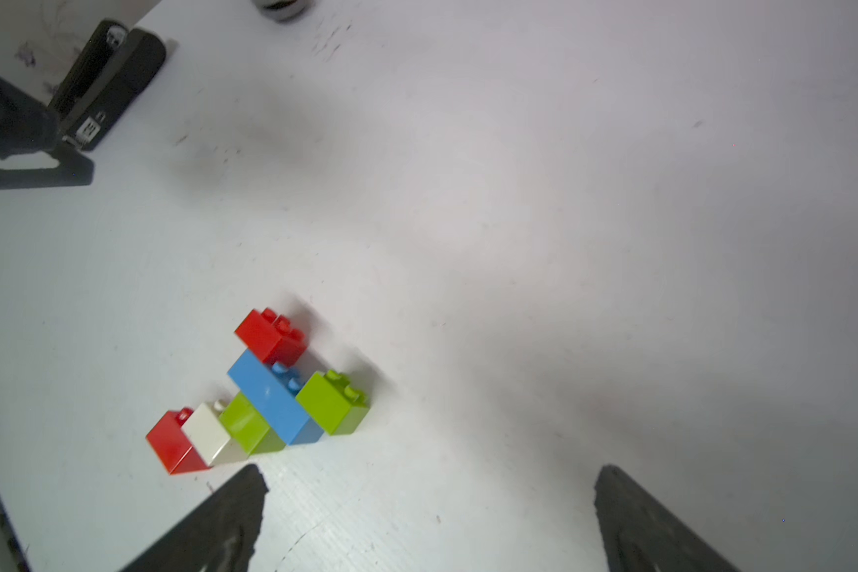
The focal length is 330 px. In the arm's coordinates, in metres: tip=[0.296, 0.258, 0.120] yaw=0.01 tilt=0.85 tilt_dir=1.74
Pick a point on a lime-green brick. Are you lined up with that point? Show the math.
Lime-green brick: at (330, 400)
Spot straight below the gripper: (455, 460)
Offset right in the image ≈ -0.068 m
Offset up in the image ≈ 0.030 m
Image right, in the arm's axes = (cos(yaw), sin(yaw)) = (cos(0.01), sin(0.01)) = (1.000, 0.010)
Image up, in the arm's axes = (-sin(yaw), cos(yaw)) = (-0.010, 1.000)
Move = offset right · image right + offset up · image up = -0.068 · (1.000, 0.010) + 0.030 · (-0.010, 1.000) = (-0.068, 0.029) m
New position = tip + move = (0.296, 0.258) + (-0.068, 0.029) = (0.228, 0.287) m
Length of the move = √((-0.068)² + 0.029²) = 0.074 m
Lined up (within 0.02 m)? 0.074 ≥ 0.02, so no
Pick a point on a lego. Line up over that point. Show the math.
Lego: at (268, 334)
Spot straight below the gripper: (455, 460)
Offset right in the image ≈ -0.113 m
Offset up in the image ≈ 0.067 m
Image right, in the arm's axes = (cos(yaw), sin(yaw)) = (cos(0.01), sin(0.01)) = (1.000, 0.010)
Image up, in the arm's axes = (-sin(yaw), cos(yaw)) = (-0.010, 1.000)
Move = offset right · image right + offset up · image up = -0.113 · (1.000, 0.010) + 0.067 · (-0.010, 1.000) = (-0.114, 0.066) m
New position = tip + move = (0.296, 0.258) + (-0.114, 0.066) = (0.182, 0.324) m
Length of the move = √((-0.114)² + 0.066²) = 0.132 m
Lined up before the move (within 0.02 m)? 0.132 ≥ 0.02, so no
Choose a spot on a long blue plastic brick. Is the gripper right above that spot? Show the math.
Long blue plastic brick: at (268, 386)
Spot straight below the gripper: (455, 460)
Offset right in the image ≈ -0.108 m
Offset up in the image ≈ 0.037 m
Image right, in the arm's axes = (cos(yaw), sin(yaw)) = (cos(0.01), sin(0.01)) = (1.000, 0.010)
Image up, in the arm's axes = (-sin(yaw), cos(yaw)) = (-0.010, 1.000)
Move = offset right · image right + offset up · image up = -0.108 · (1.000, 0.010) + 0.037 · (-0.010, 1.000) = (-0.108, 0.036) m
New position = tip + move = (0.296, 0.258) + (-0.108, 0.036) = (0.188, 0.294) m
Length of the move = √((-0.108)² + 0.036²) = 0.114 m
Lined up (within 0.02 m)? 0.114 ≥ 0.02, so no
